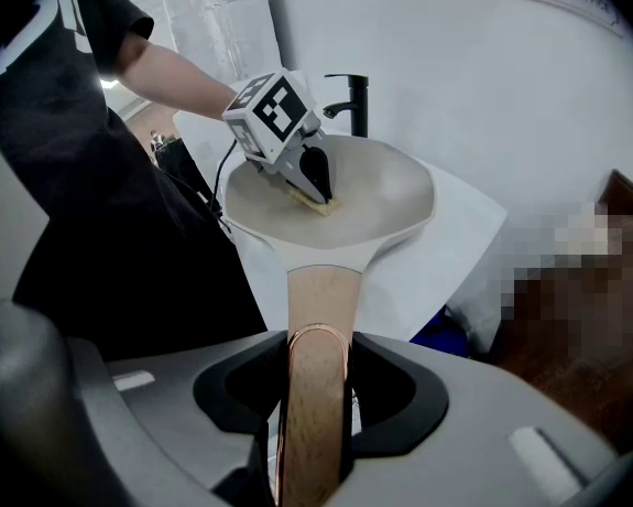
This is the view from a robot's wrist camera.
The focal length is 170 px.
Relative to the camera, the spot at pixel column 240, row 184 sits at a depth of 0.236 meters.
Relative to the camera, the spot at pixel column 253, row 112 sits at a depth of 0.122 meters.
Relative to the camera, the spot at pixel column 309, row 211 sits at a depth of 0.283 meters.
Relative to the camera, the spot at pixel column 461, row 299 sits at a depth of 0.371 meters.
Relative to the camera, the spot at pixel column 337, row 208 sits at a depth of 0.284 meters.
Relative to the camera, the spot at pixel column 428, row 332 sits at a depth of 0.396 meters.
